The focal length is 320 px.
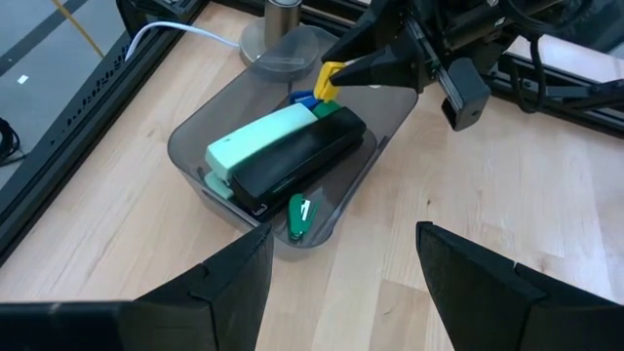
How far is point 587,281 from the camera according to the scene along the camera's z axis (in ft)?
1.036

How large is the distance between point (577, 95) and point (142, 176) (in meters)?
0.508

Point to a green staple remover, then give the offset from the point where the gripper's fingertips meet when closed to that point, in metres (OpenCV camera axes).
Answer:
(298, 216), offset (-0.024, 0.015, 0.173)

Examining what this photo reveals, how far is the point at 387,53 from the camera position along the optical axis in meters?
0.253

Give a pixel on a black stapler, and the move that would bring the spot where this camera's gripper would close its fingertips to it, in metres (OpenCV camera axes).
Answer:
(296, 160), offset (-0.025, -0.035, 0.154)

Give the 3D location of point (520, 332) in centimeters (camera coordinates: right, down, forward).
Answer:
(4.0, 3.0, 6.0)

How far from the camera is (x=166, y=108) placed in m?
0.333

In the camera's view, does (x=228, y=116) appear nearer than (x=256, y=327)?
No

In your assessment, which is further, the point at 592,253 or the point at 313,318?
the point at 592,253

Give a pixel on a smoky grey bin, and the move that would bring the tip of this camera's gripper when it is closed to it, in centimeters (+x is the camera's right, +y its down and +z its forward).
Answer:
(211, 127), offset (-9.4, -6.1, 14.6)

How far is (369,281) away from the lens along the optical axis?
0.284 meters

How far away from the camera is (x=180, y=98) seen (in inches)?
13.43

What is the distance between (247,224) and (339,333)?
12.0cm

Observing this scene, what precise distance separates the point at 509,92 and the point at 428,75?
0.742 ft

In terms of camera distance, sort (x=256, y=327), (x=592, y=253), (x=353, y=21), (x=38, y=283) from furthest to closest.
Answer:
(x=353, y=21), (x=592, y=253), (x=38, y=283), (x=256, y=327)

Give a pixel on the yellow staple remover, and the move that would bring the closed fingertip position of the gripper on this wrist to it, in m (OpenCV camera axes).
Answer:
[325, 80], offset (-0.001, -0.109, 0.178)

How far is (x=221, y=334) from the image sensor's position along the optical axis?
0.209 feet

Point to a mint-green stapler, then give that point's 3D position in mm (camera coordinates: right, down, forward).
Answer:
(259,146), at (-46, -27, 264)

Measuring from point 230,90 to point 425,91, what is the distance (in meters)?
0.258

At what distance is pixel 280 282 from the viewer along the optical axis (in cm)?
27.2

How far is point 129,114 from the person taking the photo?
0.323 metres

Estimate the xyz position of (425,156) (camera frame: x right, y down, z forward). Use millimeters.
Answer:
(125, -25, 356)
